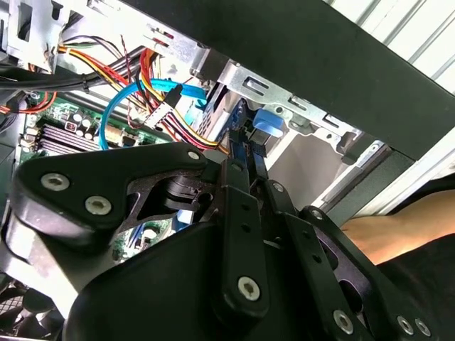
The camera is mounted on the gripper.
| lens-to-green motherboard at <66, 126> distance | 12 inches. |
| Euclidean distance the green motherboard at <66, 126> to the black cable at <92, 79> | 4 inches. |
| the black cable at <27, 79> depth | 8 inches. |
